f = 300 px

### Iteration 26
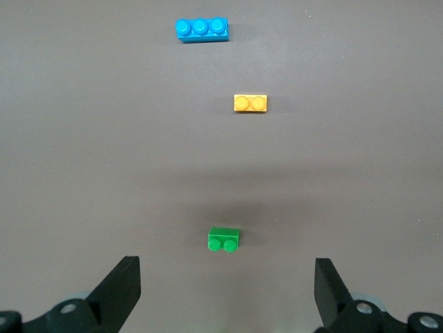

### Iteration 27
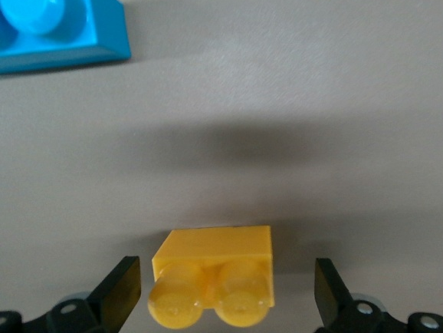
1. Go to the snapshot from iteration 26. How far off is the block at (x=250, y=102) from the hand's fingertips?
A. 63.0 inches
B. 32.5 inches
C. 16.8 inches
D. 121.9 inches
C. 16.8 inches
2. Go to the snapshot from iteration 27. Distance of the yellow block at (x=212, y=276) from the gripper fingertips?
0.6 inches
